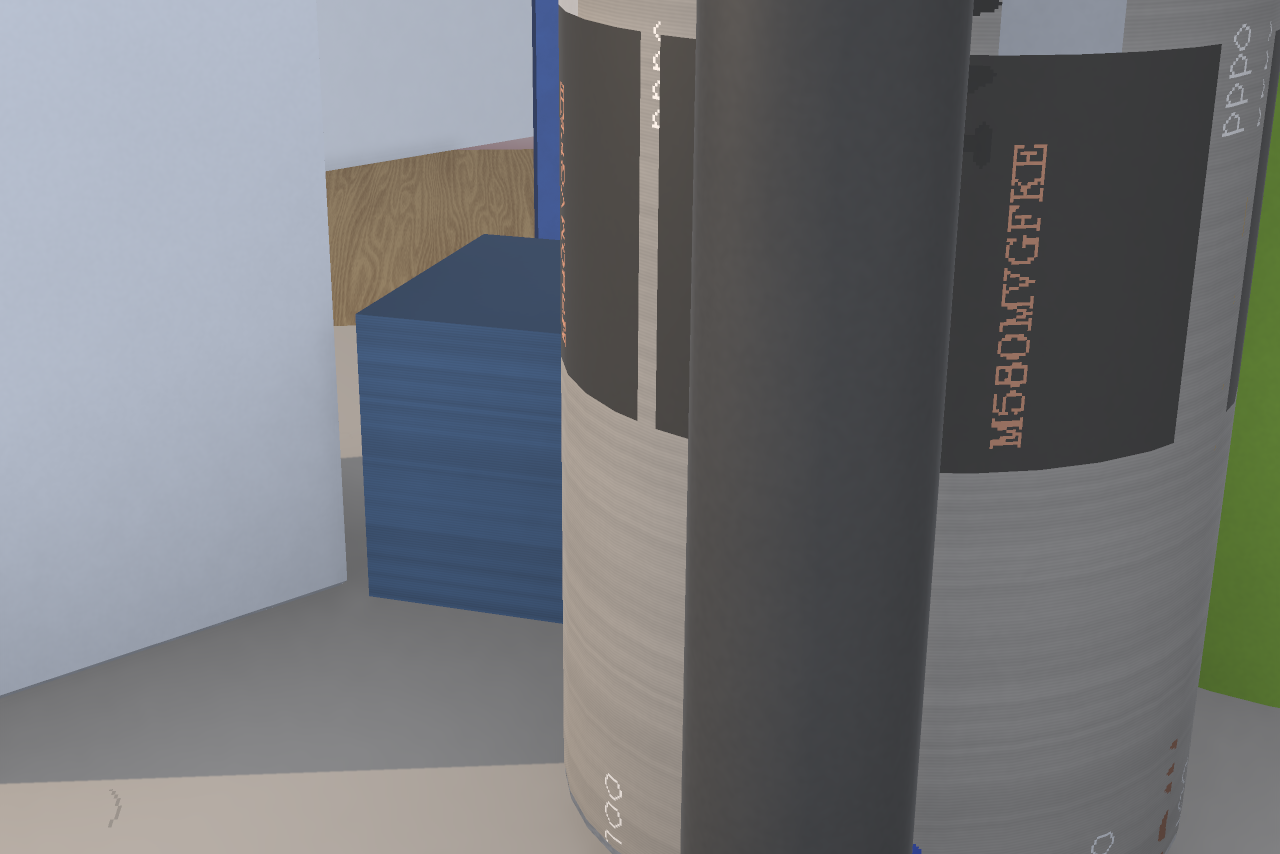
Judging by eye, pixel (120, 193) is 20.4 cm from the camera.
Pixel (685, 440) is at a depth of 15.2 cm.
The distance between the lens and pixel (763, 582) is 11.7 cm.
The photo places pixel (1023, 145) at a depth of 13.6 cm.
